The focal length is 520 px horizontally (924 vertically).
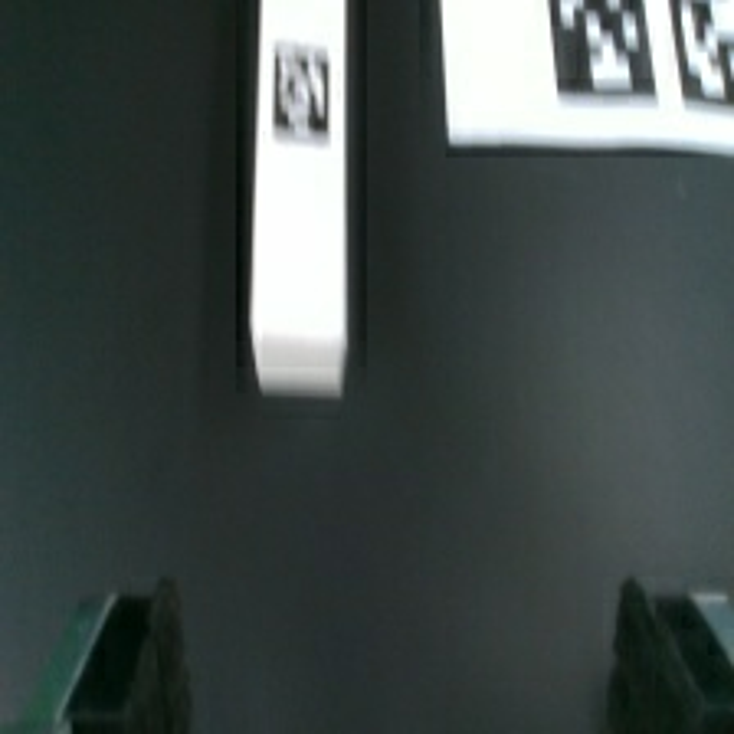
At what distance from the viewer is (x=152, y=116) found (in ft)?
0.686

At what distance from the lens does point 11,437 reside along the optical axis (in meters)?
0.180

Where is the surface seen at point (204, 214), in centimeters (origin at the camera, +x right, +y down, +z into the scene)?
(-6.6, -3.2, 20.4)

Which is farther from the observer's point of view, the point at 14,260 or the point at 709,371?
the point at 709,371

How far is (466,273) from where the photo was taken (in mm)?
213

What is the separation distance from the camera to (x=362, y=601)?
7.24 inches

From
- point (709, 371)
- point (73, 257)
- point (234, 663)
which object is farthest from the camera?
point (709, 371)

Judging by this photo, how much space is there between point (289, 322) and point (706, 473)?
0.169 m

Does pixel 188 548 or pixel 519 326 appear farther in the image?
pixel 519 326

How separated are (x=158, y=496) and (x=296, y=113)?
90mm

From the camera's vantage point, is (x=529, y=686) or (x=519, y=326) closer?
(x=529, y=686)

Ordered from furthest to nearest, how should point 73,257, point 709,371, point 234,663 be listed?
point 709,371, point 73,257, point 234,663

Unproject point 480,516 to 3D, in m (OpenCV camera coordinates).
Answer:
(0.041, 0.033, 0.195)

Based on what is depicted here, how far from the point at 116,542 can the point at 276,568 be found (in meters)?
0.054

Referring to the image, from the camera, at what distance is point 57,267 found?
0.193m

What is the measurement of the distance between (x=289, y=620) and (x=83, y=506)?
7.4cm

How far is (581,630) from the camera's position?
0.191 m

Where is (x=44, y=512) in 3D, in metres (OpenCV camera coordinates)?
(-0.112, 0.029, 0.177)

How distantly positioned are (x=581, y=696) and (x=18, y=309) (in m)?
0.218

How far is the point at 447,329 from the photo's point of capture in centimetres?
20.7

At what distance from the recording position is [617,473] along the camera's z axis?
204 mm

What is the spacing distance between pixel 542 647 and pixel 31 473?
0.600 ft

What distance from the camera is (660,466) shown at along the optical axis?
0.207 metres
